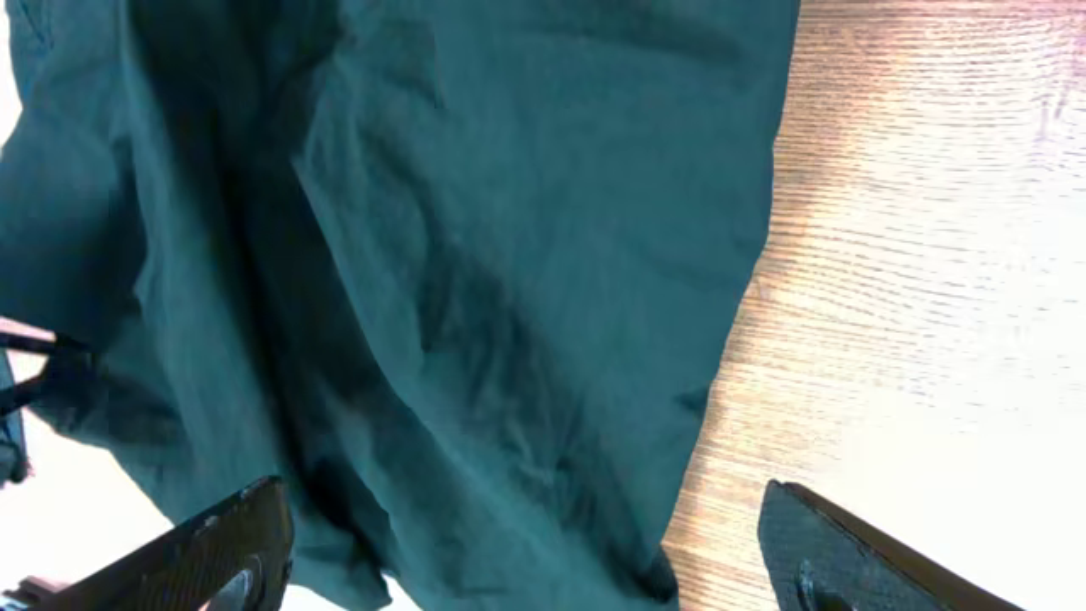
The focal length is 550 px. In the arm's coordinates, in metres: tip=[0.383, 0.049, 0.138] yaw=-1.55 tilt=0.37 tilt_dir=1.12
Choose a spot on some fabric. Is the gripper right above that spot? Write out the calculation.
Fabric: at (386, 218)
Spot straight below the gripper: (653, 304)
Gap right in the picture: about -0.121 m
Gap up in the picture: about 0.031 m
Picture right, in the arm's axes = (cos(yaw), sin(yaw)) = (cos(-1.55), sin(-1.55)) = (0.021, -1.000)
Picture up, in the arm's axes = (-sin(yaw), cos(yaw)) = (1.000, 0.021)
Move = gap right * picture right + gap up * picture up = -0.121 * (0.021, -1.000) + 0.031 * (1.000, 0.021) = (0.028, 0.122) m
Goal = tip + move = (0.383, 0.049) + (0.028, 0.122) = (0.411, 0.171) m
Length of the move = sqrt(0.028^2 + 0.122^2) = 0.125 m
Lined up (within 0.02 m)? 0.125 >= 0.02, so no
